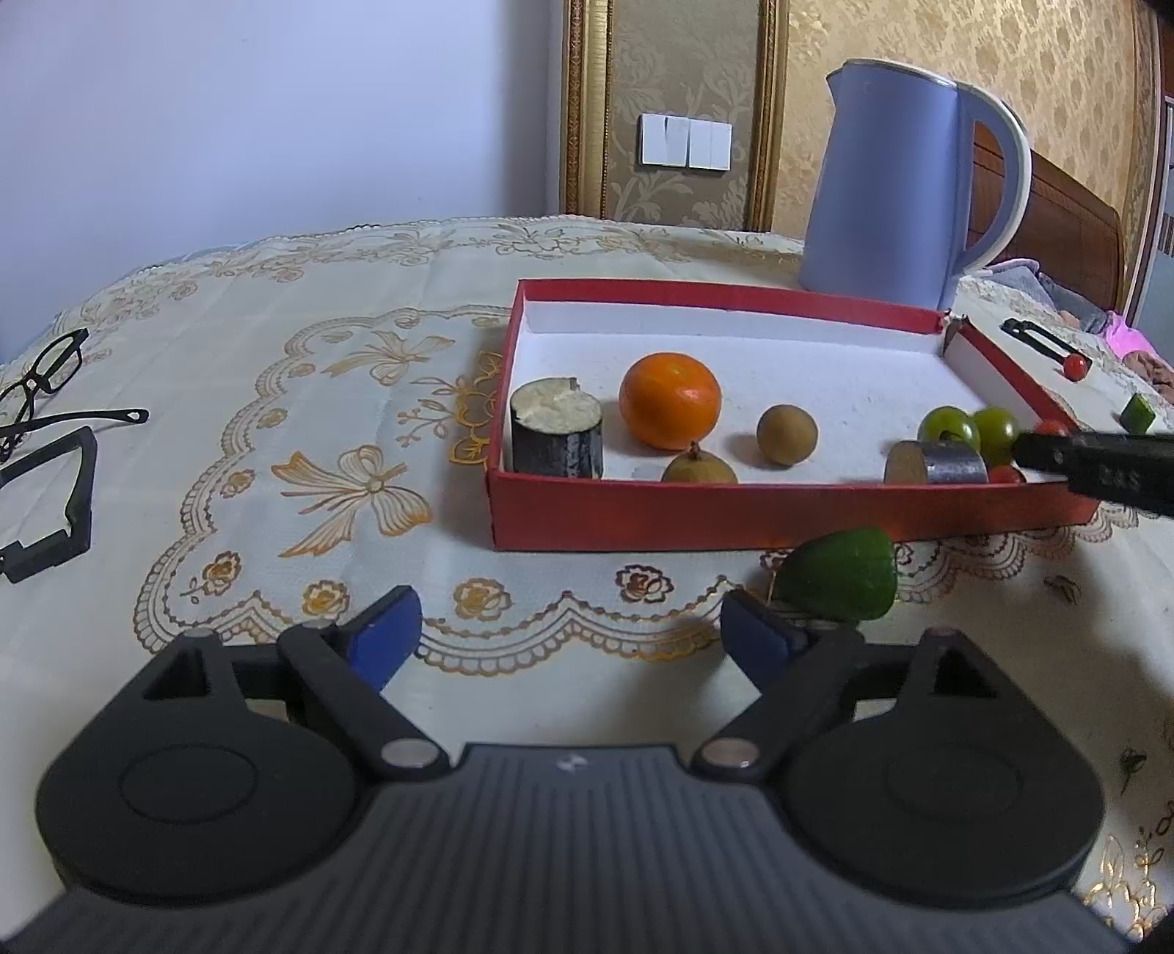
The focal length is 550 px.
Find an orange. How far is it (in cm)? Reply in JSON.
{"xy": [670, 398], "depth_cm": 21.3}
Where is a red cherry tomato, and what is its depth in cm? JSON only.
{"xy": [1004, 478], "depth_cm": 18.5}
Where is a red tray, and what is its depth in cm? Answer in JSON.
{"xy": [866, 365], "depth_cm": 31.1}
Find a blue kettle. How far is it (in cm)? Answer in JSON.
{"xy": [890, 210], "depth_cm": 35.1}
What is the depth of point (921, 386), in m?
0.297
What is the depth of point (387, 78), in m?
0.684
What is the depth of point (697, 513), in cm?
17.1
